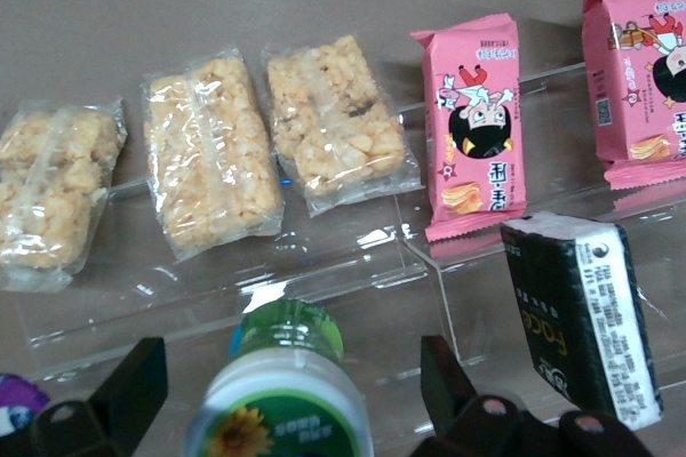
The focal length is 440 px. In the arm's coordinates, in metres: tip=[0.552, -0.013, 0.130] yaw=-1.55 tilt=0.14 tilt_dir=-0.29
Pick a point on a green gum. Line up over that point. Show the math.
Green gum: pixel (279, 402)
Spot straight below the gripper: (297, 341)
Gap right in the picture ≈ -0.004 m
Gap up in the picture ≈ -0.005 m
Picture right, in the arm's axes = (cos(yaw), sin(yaw)) = (cos(-1.55), sin(-1.55)) = (0.021, -1.000)
Picture up, in the arm's axes = (-sin(yaw), cos(yaw)) = (1.000, 0.021)
Move = gap right × picture right + gap up × picture up = -0.004 × (0.021, -1.000) + (-0.005) × (1.000, 0.021) = (-0.005, 0.004) m
Target = tip + move = (0.552, -0.013) + (-0.005, 0.004) = (0.547, -0.009) m
Distance to move = √((-0.005)² + 0.004²) = 0.006 m
Lined up before the move (within 0.02 m)? 0.006 < 0.02, so yes
